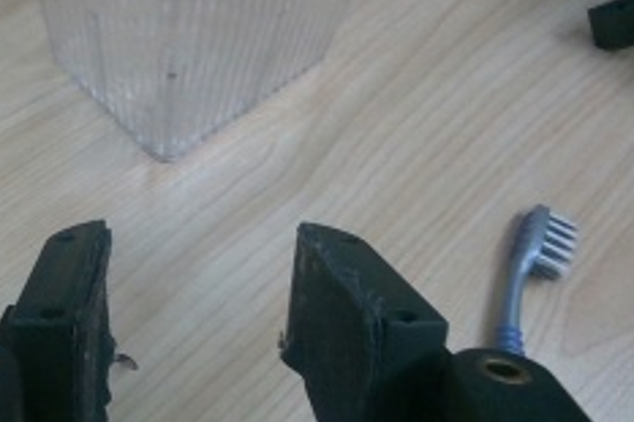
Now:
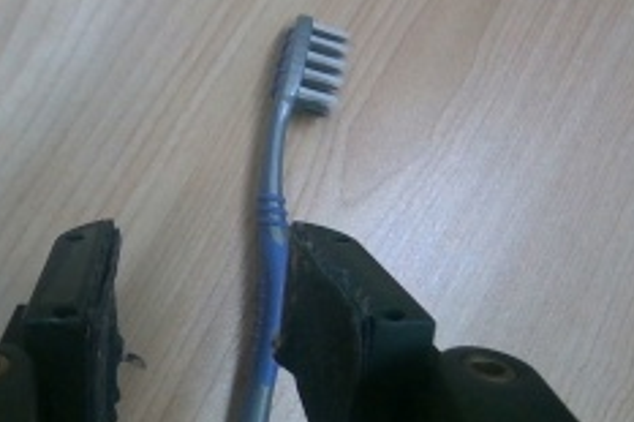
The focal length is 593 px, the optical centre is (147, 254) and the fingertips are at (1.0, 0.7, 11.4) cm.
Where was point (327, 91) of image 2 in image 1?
[560, 261]
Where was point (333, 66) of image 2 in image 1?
[565, 244]
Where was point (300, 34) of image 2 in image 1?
[540, 216]
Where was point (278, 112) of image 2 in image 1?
[519, 268]
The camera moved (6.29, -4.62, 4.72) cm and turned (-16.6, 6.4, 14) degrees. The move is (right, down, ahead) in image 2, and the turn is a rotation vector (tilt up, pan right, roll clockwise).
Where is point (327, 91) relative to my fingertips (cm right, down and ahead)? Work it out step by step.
Match in image 1: (560, 261)
Lens distortion: small
Without the rotation = (560, 261) rotated by (16.6, -6.4, -14) degrees = (459, -2)
Parallax in x = 459 - 327 = 132 px
Pixels from centre = 459 - 147 = 312 px
Depth = (focal length * move right - pixels from centre * move ahead) / parallax = (593 * 6.29 - 312 * 4.72) / 132 = (3729.97 - 1472.64) / 132 = 2257.33 / 132 = 17.1 cm
Right of the camera = (x - centre x) * depth / focal length = (327 - 147) * 17.1 / 593 = 5.2 cm
Down from the camera = (y - centre y) * depth / focal length = (91 - 254) * 17.1 / 593 = -4.7 cm
From the fingertips = (right, down, depth) - fingertips = (5.2, -4.7, 17.1) - (1.0, 0.7, 11.4) = (4.2, -5.4, 5.7) cm
Between the fingers? no
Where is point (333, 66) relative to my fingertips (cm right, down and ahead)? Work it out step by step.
Match in image 1: (565, 244)
Lens distortion: small
Without the rotation = (565, 244) rotated by (16.6, -6.4, -14) degrees = (463, -21)
Parallax in x = 463 - 333 = 130 px
Pixels from centre = 463 - 147 = 316 px
Depth = (focal length * move right - pixels from centre * move ahead) / parallax = (593 * 6.29 - 316 * 4.72) / 130 = (3729.97 - 1491.52) / 130 = 2238.45 / 130 = 17.2 cm
Right of the camera = (x - centre x) * depth / focal length = (333 - 147) * 17.2 / 593 = 5.4 cm
Down from the camera = (y - centre y) * depth / focal length = (66 - 254) * 17.2 / 593 = -5.5 cm
From the fingertips = (right, down, depth) - fingertips = (5.4, -5.5, 17.2) - (1.0, 0.7, 11.4) = (4.4, -6.2, 5.8) cm
Between the fingers? no
